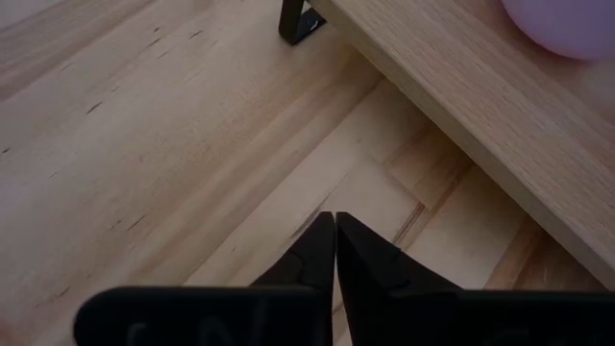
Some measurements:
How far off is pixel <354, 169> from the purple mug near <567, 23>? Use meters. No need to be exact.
0.11 m
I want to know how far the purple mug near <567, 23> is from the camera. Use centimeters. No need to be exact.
13 cm
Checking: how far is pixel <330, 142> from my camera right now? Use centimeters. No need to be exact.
16 cm
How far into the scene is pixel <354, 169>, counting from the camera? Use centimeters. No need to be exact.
16 cm
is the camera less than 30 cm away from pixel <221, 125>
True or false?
true
